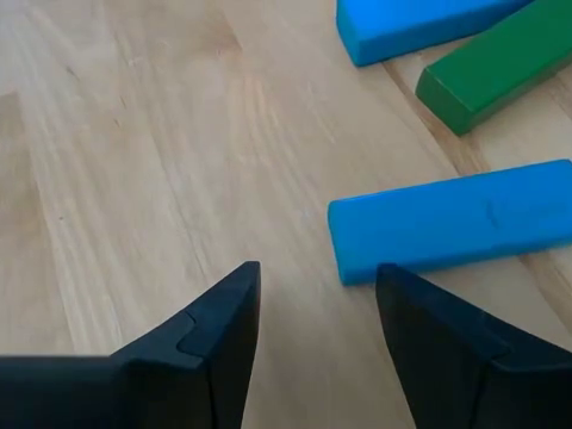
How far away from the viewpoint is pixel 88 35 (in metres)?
0.17

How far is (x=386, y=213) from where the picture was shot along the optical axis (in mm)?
116

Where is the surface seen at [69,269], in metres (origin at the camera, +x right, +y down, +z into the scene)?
(-0.073, 0.019, 0.130)

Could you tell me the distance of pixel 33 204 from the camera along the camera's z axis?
5.51 inches

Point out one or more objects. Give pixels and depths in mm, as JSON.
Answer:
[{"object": "blue bar", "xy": [466, 221], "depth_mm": 113}]

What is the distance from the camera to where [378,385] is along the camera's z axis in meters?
0.11

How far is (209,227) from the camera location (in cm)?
13.3

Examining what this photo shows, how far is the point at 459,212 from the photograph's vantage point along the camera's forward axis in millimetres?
114

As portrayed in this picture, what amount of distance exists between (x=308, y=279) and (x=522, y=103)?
0.10 metres

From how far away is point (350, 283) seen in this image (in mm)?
117

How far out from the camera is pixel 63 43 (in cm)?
16.9

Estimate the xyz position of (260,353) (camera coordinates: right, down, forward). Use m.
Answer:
(-0.008, 0.042, 0.116)

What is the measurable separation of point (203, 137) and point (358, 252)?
0.242 feet

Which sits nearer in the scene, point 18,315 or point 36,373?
point 36,373

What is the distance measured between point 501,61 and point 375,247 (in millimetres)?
82

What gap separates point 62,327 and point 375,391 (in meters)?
0.10

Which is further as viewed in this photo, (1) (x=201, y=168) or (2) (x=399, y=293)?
(1) (x=201, y=168)

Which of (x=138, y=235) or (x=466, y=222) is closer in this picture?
(x=466, y=222)
